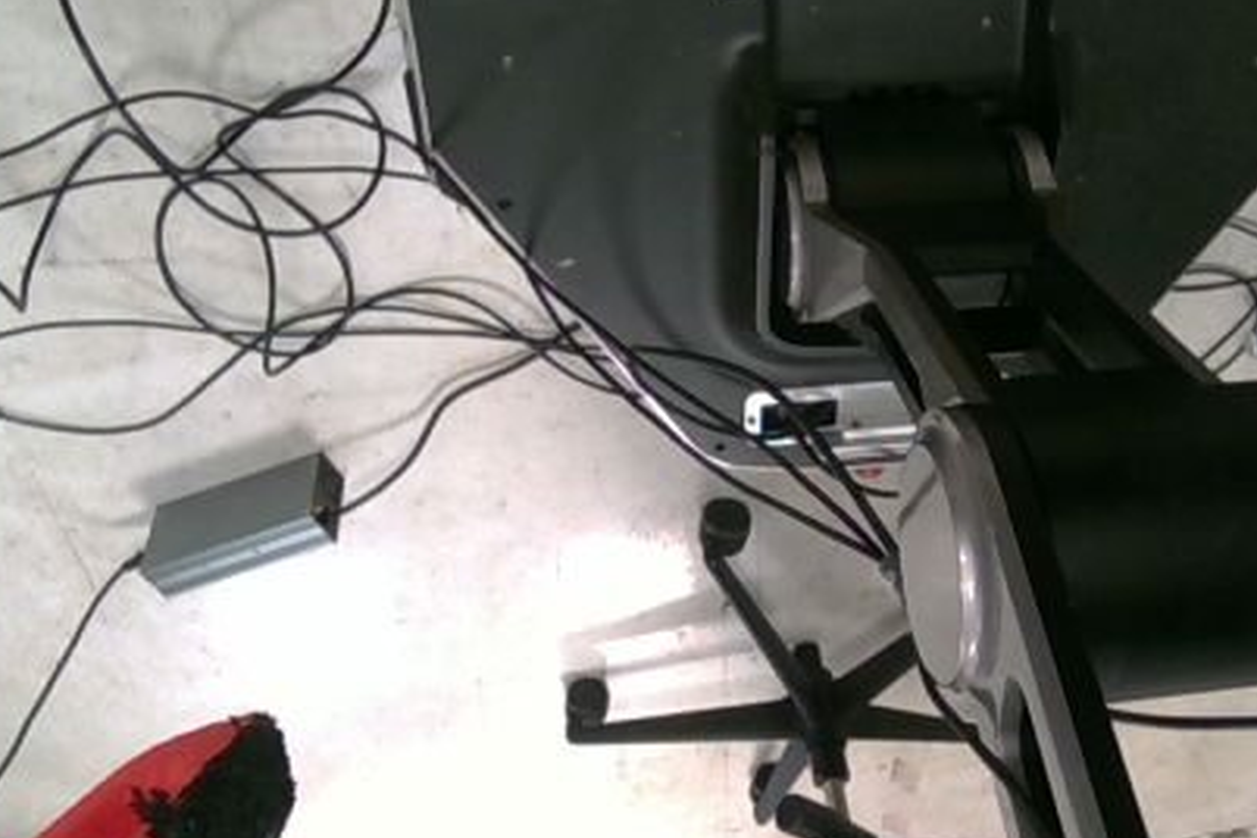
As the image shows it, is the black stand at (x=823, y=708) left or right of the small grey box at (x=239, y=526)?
right
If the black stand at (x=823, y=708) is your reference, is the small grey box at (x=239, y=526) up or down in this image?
up
